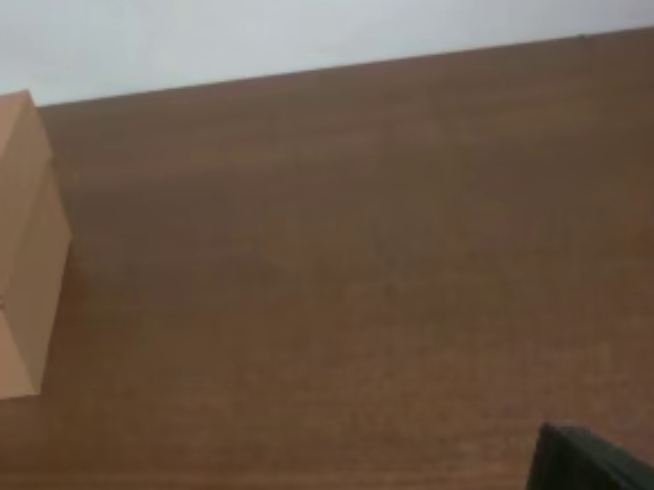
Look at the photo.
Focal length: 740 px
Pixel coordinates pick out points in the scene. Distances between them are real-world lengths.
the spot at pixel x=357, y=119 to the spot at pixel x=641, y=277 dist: 9 in.
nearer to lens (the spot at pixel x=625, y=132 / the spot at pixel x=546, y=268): The spot at pixel x=546, y=268.
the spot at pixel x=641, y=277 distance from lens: 15 in.
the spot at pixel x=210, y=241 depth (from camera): 17 in.
